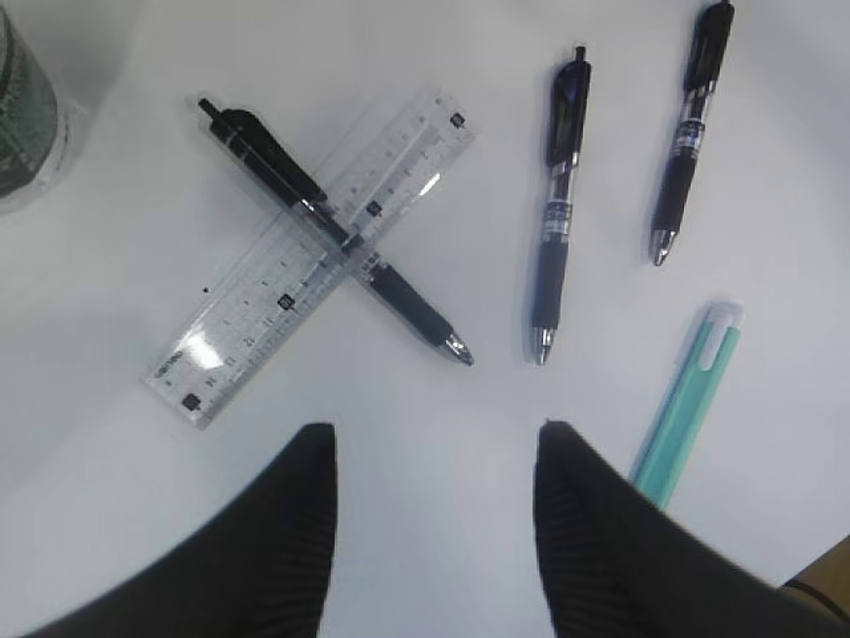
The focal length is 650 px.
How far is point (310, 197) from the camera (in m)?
0.257
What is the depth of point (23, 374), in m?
0.228
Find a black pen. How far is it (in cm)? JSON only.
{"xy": [715, 20], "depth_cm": 32.4}
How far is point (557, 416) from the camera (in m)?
0.286
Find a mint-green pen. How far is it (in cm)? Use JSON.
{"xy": [668, 451], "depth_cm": 29.2}
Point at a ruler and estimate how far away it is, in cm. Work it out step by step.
Pixel: (290, 271)
Edges: (161, 395), (466, 116)
Apparent size = sqrt((466 - 161)^2 + (395 - 116)^2) = 413 px
Actual size ≈ 15.9 cm
Distance = focal length * actual size / apparent size = 650 * 15.9 / 413 = 25.0 cm
